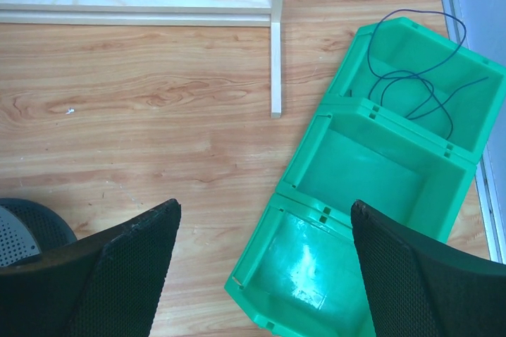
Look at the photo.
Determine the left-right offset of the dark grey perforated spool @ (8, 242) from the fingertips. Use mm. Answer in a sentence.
The side-to-side move that centers the gripper on the dark grey perforated spool @ (8, 242) is 262 mm left.
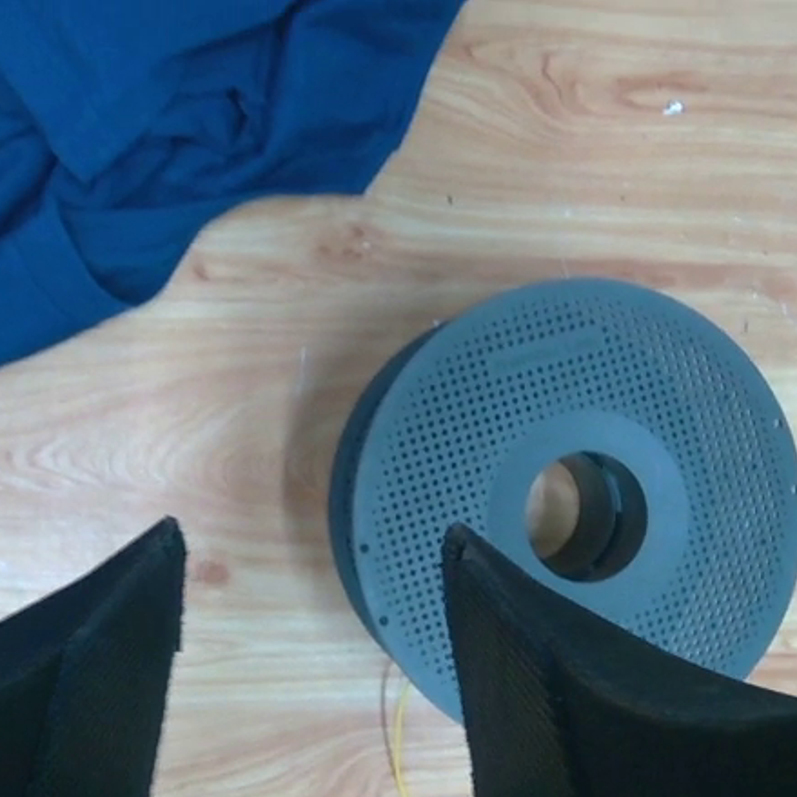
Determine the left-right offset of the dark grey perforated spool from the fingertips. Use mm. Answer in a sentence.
The side-to-side move that centers the gripper on the dark grey perforated spool is 108 mm right.
